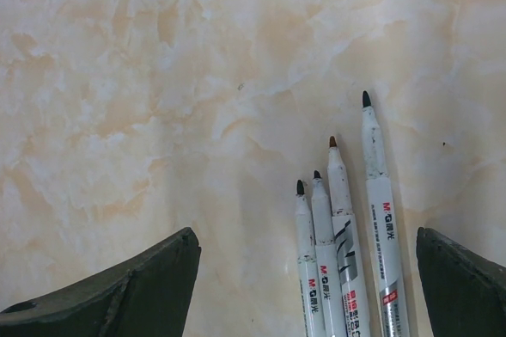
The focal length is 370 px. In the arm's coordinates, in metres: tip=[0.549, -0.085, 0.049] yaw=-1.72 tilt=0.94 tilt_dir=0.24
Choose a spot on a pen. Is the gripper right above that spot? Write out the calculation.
Pen: at (393, 312)
Spot straight below the gripper: (322, 233)
Offset right in the image ≈ 0.029 m
Offset up in the image ≈ -0.032 m
Image right, in the arm's axes = (cos(yaw), sin(yaw)) = (cos(-1.72), sin(-1.72)) = (-0.149, -0.989)
Image up, in the arm's axes = (-sin(yaw), cos(yaw)) = (0.989, -0.149)
Move = offset right × image right + offset up × image up = 0.029 × (-0.149, -0.989) + (-0.032) × (0.989, -0.149) = (-0.036, -0.024) m
Target = tip + move = (0.549, -0.085) + (-0.036, -0.024) = (0.513, -0.109) m
Length of the move = √((-0.036)² + (-0.024)²) = 0.043 m
Lined up (within 0.02 m)? 0.043 ≥ 0.02, so no
